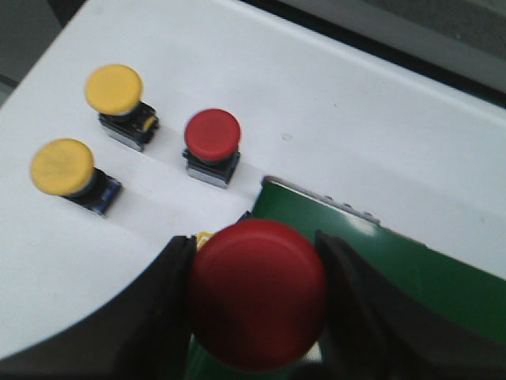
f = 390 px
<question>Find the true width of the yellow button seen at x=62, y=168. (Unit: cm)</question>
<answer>about 3.8 centimeters</answer>
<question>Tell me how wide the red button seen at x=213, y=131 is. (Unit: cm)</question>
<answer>about 3.5 centimeters</answer>
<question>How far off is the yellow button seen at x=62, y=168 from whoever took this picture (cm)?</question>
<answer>about 24.9 centimeters</answer>
